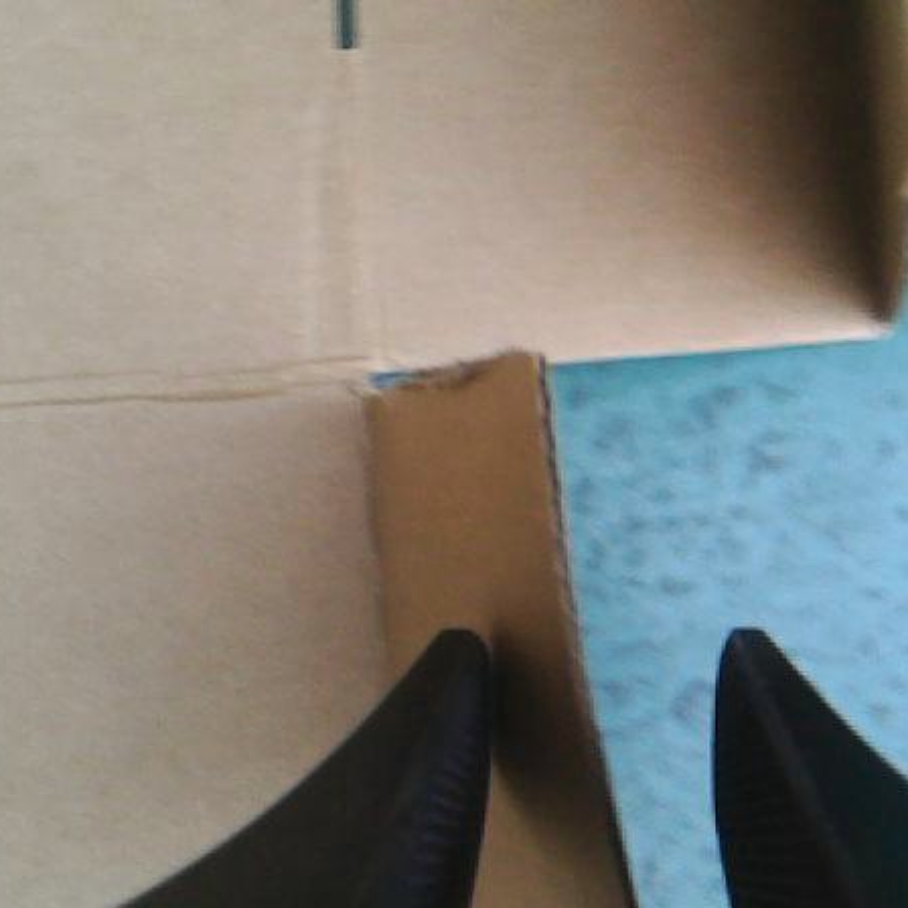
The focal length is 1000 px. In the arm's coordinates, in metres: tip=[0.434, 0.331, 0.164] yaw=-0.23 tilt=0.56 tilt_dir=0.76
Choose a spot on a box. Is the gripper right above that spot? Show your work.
Box: at (217, 213)
Going straight down, the gripper lands at: (474, 643)
Gap right in the picture ≈ -0.049 m
Gap up in the picture ≈ 0.076 m
Picture right, in the arm's axes = (cos(yaw), sin(yaw)) = (cos(-0.23), sin(-0.23)) = (0.974, -0.228)
Picture up, in the arm's axes = (-sin(yaw), cos(yaw)) = (0.228, 0.974)
Move = gap right × picture right + gap up × picture up = -0.049 × (0.974, -0.228) + 0.076 × (0.228, 0.974) = (-0.030, 0.085) m
Goal = tip + move = (0.434, 0.331) + (-0.030, 0.085) = (0.404, 0.416) m
Length of the move = √((-0.030)² + 0.085²) = 0.090 m
Lined up (within 0.02 m)? 0.090 ≥ 0.02, so no
